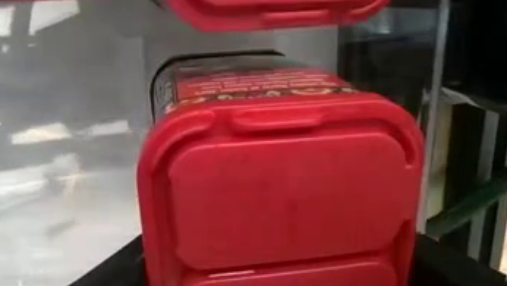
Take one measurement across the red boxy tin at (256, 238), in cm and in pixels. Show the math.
Physical size ≈ 4.5 cm
Edges: (144, 238), (413, 238)
Size in the image = 413 - 144 = 269 px
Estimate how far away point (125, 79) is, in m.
0.168
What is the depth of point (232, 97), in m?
0.079
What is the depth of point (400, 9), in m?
0.134
